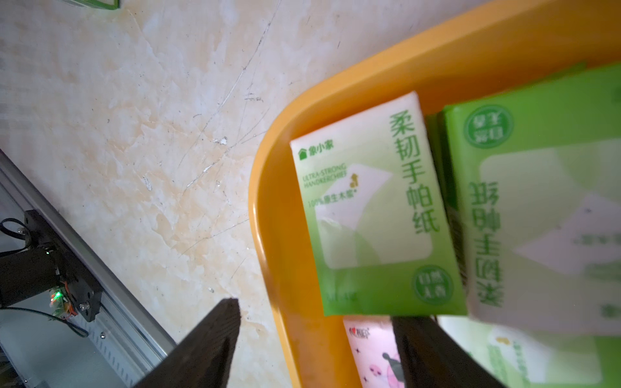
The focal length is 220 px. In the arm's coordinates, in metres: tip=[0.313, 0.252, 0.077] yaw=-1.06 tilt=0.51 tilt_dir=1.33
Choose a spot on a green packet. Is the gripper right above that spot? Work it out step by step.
Green packet: pixel (374, 208)
Where the gripper would land: (347, 256)
Gap right in the image ≈ 0.024 m
Gap up in the image ≈ 0.045 m
Image right, in the arm's axes = (cos(yaw), sin(yaw)) = (cos(-1.06), sin(-1.06)) = (0.489, -0.872)
Image up, in the arm's axes = (-sin(yaw), cos(yaw)) = (0.872, 0.489)
Move = gap right × image right + gap up × image up = 0.024 × (0.489, -0.872) + 0.045 × (0.872, 0.489) = (0.051, 0.001) m
Goal = tip + move = (0.313, 0.252) + (0.051, 0.001) = (0.364, 0.253) m
Distance to move = √(0.051² + 0.001²) = 0.051 m
Lined up (within 0.02 m)? 0.051 ≥ 0.02, so no
